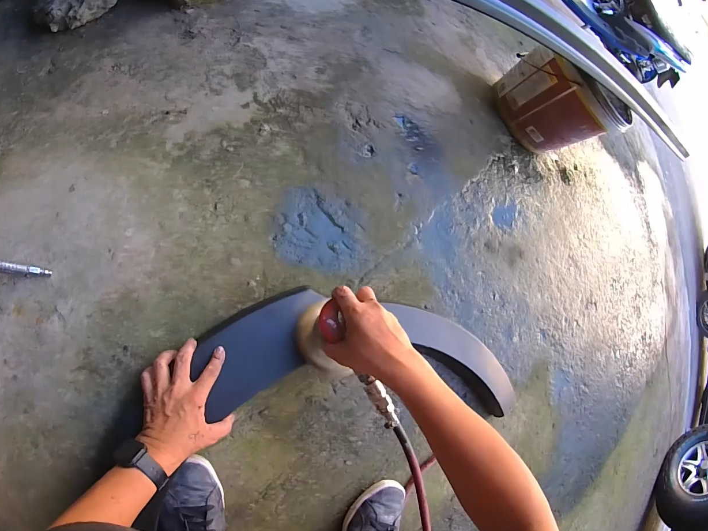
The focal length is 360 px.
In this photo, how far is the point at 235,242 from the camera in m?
0.529

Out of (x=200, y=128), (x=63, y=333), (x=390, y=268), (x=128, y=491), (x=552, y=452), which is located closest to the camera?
(x=128, y=491)

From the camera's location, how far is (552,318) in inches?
32.84

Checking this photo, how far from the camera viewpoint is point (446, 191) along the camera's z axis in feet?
2.382

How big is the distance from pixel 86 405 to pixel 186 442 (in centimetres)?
19.9

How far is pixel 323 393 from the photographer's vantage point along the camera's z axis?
54.8cm

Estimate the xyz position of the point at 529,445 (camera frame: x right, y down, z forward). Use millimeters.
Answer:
(471, 437, 750)

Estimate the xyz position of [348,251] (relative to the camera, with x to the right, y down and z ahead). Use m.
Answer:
(-0.010, -0.023, 0.609)

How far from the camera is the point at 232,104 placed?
21.93 inches

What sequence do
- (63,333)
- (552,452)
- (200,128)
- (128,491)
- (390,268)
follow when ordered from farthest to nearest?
(552,452) > (390,268) > (200,128) > (63,333) > (128,491)

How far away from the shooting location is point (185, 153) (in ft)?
1.685

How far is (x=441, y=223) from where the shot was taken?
709mm

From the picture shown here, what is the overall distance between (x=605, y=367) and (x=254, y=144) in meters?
1.239

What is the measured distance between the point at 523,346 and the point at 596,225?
625 mm

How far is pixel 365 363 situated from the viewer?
0.409 m

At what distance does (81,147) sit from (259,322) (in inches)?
16.78

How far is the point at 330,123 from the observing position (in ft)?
2.084

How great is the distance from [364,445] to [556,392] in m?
0.593

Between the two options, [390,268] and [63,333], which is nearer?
[63,333]

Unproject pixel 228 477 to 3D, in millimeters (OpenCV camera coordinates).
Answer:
(-187, 331, 460)

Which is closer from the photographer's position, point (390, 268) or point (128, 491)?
point (128, 491)

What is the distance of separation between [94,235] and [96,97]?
0.870ft

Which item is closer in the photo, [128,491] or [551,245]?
[128,491]
